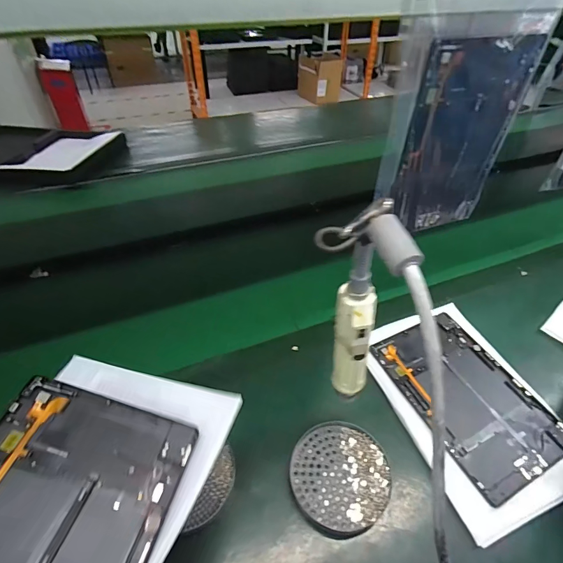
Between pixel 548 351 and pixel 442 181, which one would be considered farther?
pixel 548 351

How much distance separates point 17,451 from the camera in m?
0.292

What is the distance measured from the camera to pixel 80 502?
0.904ft

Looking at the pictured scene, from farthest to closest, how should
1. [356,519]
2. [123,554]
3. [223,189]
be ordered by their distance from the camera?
[223,189]
[356,519]
[123,554]

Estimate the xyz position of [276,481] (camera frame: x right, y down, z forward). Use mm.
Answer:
(-6, 240, 433)

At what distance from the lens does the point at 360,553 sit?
374 millimetres

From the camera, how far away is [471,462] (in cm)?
43.1

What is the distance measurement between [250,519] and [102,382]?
8.67 inches

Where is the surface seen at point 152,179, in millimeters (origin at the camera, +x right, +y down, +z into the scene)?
(-465, -367, 1313)

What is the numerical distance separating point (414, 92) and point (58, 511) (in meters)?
0.492

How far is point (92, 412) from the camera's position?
0.318m

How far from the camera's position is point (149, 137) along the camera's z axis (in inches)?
45.25

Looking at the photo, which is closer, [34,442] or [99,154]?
[34,442]

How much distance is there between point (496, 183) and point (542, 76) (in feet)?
1.485

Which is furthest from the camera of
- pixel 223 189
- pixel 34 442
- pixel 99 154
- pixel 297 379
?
pixel 223 189

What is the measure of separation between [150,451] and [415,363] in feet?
1.248

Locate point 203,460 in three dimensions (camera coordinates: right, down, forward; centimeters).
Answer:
(-6.4, 14.7, 29.8)

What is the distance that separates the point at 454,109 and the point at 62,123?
243.1cm

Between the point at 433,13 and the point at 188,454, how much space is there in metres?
0.445

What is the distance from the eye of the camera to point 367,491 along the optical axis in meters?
0.402

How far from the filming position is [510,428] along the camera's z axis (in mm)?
458

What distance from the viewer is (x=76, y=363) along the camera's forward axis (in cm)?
37.7

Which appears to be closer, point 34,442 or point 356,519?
point 34,442
